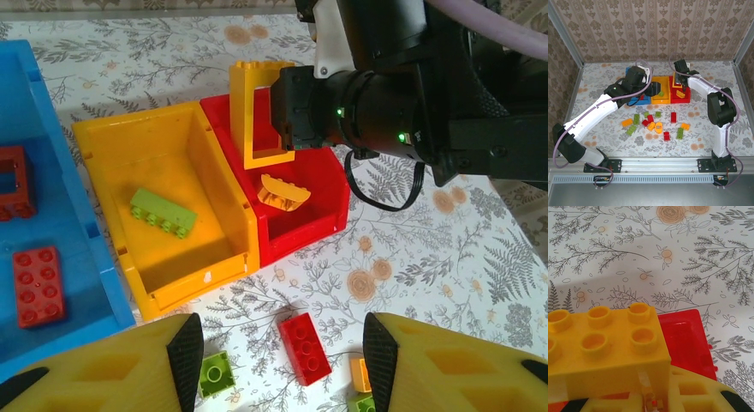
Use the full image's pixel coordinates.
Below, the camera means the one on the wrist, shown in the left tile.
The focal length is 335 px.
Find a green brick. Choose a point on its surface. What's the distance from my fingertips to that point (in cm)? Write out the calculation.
Where the fingertips would meet: pixel (283, 328), depth ≈ 9.4 cm
Green brick: pixel (163, 213), depth ≈ 33.0 cm
Forward = object depth − fingertip depth = 33.0 − 9.4 = 23.6 cm
Right of the fingertips ≈ -11.4 cm
Down from the fingertips ≈ -2.8 cm
Straight-line distance = √(forward² + right² + down²) = √(23.6² + (-11.4)² + (-2.8)²) = 26.4 cm
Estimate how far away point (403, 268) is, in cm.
44.5
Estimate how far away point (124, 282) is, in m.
0.324
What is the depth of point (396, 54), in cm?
17.0
